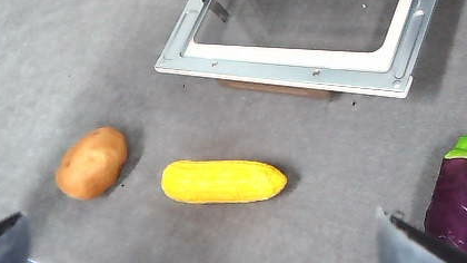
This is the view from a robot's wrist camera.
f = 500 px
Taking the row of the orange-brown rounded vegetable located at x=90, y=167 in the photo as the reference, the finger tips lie below it.
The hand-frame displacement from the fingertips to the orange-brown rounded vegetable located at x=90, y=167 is 131mm left, 172mm down and 391mm forward.
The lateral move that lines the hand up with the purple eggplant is 177mm right.
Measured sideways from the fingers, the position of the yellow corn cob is 16mm left.
